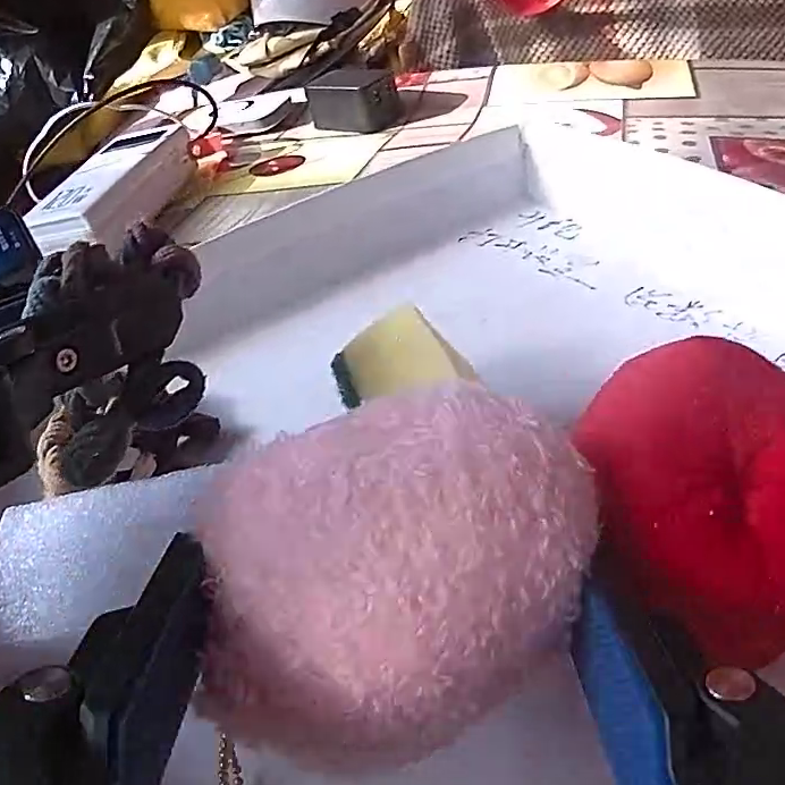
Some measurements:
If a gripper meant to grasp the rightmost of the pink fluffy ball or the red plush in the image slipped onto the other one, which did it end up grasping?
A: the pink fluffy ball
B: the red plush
A: the pink fluffy ball
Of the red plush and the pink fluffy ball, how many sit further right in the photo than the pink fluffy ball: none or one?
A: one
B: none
A: one
